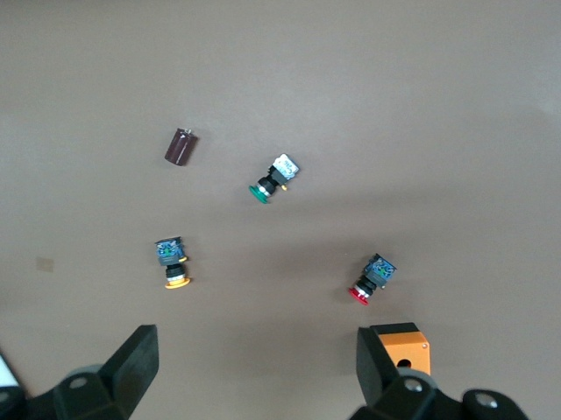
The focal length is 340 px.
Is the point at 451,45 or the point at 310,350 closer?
the point at 451,45

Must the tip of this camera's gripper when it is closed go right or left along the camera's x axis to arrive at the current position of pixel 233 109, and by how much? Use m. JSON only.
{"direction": "left", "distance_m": 0.064}

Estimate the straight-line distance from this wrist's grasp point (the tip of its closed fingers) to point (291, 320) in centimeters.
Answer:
43.0

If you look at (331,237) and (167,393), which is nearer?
(331,237)

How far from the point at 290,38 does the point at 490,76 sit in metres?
0.300

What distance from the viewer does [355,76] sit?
50.3 centimetres

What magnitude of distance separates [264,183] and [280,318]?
0.235 metres

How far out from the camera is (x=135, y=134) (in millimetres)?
531

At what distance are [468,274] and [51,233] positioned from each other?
0.694 m

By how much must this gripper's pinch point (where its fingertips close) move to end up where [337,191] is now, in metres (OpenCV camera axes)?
(0.097, -0.091, 0.370)

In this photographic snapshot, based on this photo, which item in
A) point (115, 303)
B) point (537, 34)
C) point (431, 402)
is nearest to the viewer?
point (431, 402)

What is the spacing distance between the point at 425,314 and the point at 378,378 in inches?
19.90

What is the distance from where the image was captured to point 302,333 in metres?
0.577

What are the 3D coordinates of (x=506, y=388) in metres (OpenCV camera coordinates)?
(0.384, 0.305, 0.578)

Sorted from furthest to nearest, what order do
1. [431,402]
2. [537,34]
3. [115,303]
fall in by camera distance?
[115,303] > [537,34] > [431,402]

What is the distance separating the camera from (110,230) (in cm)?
56.0

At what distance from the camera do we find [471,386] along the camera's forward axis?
58.1 centimetres

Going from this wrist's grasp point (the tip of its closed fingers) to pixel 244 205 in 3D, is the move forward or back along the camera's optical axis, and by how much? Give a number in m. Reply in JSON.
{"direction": "forward", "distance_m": 0.380}

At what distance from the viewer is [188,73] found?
1.680 ft

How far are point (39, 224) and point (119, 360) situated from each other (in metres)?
0.567

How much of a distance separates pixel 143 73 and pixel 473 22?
19.42 inches

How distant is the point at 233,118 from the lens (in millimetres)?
521

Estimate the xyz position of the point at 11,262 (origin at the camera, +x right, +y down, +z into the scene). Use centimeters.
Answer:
(-46.5, 8.7, 57.7)

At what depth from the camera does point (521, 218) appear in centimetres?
52.8

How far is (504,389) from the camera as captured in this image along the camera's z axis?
0.579 metres

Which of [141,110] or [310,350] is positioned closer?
[141,110]

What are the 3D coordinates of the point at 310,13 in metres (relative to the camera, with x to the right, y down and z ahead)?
(0.041, -0.289, 0.491)
